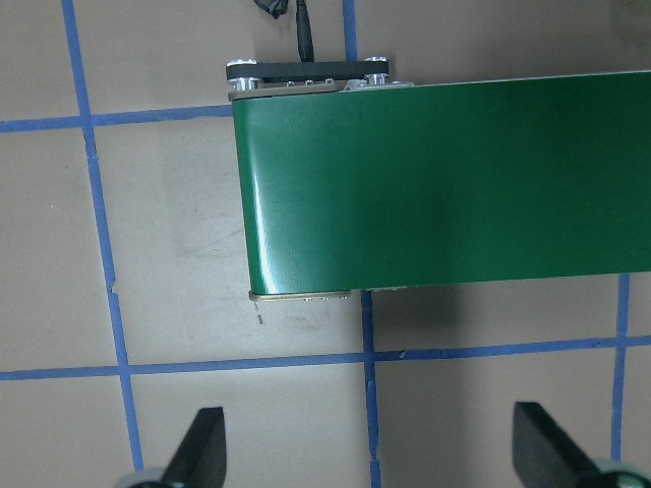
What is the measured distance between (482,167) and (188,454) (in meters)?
0.300

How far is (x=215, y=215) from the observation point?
1.417 feet

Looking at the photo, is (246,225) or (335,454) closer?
(246,225)

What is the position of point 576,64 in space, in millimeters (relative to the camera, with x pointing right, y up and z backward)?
(212, 155, -403)

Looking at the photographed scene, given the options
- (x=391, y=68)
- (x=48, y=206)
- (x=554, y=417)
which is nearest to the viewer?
(x=391, y=68)

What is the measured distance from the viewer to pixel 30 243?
44.0 cm

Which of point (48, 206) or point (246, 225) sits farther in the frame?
point (48, 206)

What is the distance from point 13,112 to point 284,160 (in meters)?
0.261

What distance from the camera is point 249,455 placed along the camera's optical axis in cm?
47.6

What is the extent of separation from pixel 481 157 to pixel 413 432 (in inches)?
11.01

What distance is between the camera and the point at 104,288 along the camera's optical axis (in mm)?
447

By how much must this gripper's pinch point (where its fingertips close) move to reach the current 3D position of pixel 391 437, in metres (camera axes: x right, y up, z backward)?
(0.050, -0.134, -0.310)

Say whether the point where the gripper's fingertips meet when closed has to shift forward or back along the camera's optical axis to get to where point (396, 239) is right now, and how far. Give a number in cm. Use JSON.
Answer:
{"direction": "forward", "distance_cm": 20.0}

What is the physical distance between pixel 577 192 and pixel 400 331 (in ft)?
0.641

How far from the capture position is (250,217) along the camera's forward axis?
0.361m

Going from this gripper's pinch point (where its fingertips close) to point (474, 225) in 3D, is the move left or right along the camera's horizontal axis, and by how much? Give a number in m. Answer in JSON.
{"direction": "right", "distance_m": 0.099}

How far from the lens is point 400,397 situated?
18.18 inches

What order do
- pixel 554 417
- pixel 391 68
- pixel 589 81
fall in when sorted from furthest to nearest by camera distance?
pixel 554 417
pixel 391 68
pixel 589 81

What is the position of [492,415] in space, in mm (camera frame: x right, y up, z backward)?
(162, -167, -464)

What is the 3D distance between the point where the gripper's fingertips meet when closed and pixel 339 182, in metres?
0.221

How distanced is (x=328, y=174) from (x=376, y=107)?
0.060 metres

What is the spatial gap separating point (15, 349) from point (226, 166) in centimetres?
27.7

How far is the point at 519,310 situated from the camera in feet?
1.457

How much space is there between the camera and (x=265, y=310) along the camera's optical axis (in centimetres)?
44.8

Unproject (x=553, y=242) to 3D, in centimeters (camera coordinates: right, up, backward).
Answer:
(17.2, 0.3, -35.9)

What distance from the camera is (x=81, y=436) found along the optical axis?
1.560 ft

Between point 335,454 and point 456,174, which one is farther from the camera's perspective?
point 335,454
